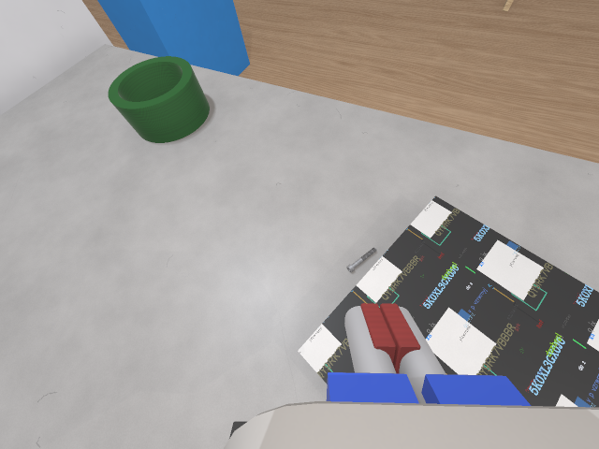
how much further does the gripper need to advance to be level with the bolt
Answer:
0.093 metres
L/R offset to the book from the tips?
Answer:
0.082 metres to the right
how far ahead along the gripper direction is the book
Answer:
0.046 metres
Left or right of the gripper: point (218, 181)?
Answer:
left
